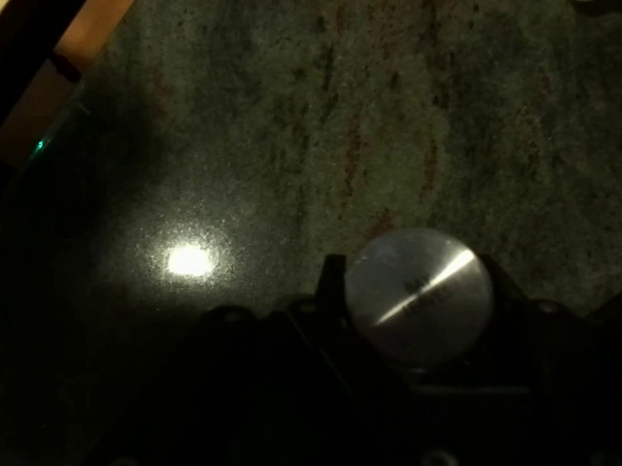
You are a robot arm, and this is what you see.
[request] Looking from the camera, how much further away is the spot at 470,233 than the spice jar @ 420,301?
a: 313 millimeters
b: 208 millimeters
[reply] b
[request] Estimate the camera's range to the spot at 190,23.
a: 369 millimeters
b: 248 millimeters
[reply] a
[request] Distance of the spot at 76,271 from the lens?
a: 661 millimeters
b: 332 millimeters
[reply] b
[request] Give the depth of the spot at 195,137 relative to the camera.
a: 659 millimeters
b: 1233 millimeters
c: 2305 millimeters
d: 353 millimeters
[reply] d
